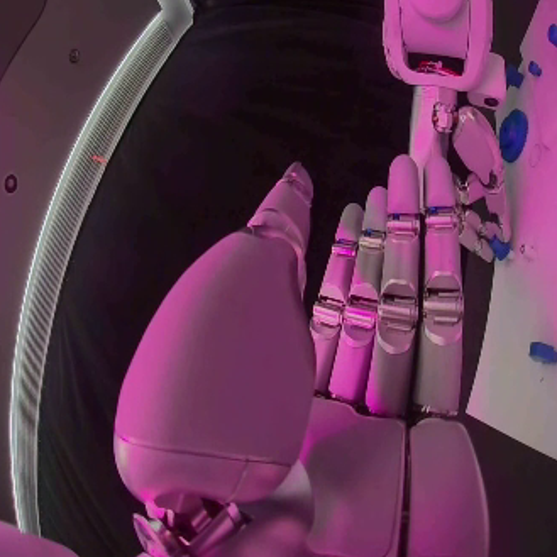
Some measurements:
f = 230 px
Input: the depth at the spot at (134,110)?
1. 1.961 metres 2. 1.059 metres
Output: 2.
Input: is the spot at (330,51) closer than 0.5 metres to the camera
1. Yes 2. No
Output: 2.
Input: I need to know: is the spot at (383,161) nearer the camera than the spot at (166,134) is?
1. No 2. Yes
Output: 2.
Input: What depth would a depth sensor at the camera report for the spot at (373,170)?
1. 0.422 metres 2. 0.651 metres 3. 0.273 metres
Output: 2.
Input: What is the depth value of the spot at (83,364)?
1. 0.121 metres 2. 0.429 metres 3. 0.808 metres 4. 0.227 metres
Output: 3.
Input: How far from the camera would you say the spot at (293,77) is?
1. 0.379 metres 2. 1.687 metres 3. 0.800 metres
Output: 3.
